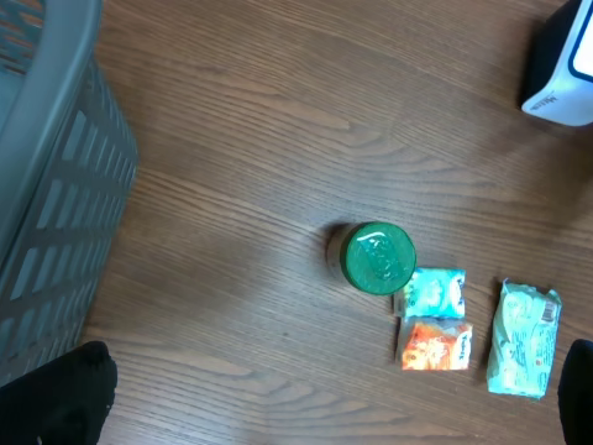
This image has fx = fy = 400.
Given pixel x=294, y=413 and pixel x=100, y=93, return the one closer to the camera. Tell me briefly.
Pixel x=100, y=93 is closer to the camera.
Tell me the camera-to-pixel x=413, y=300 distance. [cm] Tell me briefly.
41.0 cm.
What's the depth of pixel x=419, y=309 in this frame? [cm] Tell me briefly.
Approximately 41.0 cm.
